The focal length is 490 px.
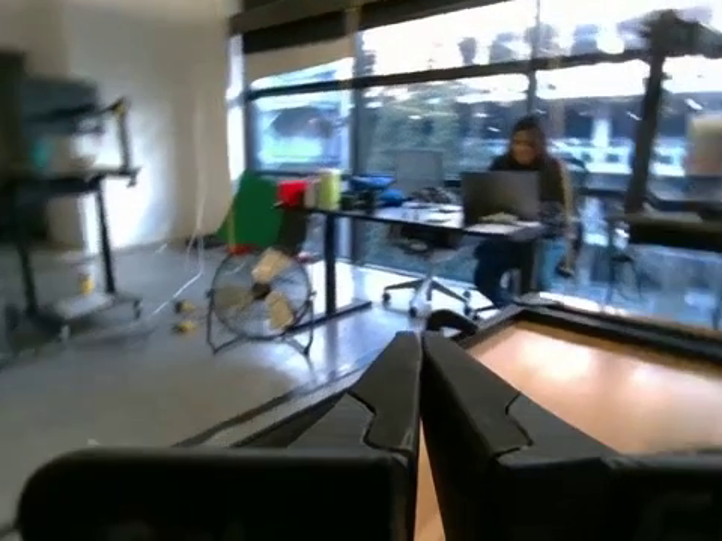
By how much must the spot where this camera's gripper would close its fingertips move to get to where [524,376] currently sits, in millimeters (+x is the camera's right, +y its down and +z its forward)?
(195, 114, 501)

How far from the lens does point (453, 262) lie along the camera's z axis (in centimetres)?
364.1

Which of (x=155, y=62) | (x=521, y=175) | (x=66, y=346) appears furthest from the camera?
(x=155, y=62)

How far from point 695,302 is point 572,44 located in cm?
184.8

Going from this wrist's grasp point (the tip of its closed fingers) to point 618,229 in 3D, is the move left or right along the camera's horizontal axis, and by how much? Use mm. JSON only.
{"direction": "right", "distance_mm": 536}

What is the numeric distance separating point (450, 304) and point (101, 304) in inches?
94.23

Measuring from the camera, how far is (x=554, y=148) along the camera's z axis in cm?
265.5

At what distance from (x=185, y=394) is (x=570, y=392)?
6.955ft

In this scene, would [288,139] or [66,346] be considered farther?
[288,139]

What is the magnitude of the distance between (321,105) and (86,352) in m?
3.098

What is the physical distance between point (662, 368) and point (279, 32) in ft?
17.095

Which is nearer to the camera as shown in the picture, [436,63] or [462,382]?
[462,382]

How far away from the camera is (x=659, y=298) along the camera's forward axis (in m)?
2.900

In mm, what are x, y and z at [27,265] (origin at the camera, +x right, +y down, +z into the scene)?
(-2202, -34, 3192)

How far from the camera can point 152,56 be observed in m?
4.790

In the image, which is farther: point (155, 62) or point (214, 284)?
point (155, 62)

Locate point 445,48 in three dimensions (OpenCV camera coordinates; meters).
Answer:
(0.673, -1.758, 3.846)

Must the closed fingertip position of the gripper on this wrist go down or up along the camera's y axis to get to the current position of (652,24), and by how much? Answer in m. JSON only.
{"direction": "up", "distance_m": 0.492}

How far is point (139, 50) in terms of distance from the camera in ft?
15.401

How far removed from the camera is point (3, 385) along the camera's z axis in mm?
2419

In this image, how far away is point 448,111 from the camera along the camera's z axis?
12.807ft

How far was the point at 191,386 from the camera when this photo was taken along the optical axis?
7.918 ft

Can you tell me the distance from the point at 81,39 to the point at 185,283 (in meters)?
2.388

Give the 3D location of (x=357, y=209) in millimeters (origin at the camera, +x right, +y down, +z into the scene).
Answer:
(-22, -350, 2806)

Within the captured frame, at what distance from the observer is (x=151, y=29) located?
4729 mm

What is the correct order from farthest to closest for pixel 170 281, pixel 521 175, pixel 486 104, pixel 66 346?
pixel 170 281, pixel 486 104, pixel 66 346, pixel 521 175

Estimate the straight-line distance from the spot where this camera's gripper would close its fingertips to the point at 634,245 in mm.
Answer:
1067
